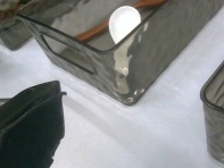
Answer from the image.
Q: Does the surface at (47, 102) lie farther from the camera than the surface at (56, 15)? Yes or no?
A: No
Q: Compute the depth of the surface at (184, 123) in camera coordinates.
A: The camera is 218 mm from the surface at (184, 123).
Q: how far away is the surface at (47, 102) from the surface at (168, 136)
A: Around 158 mm, point to point.
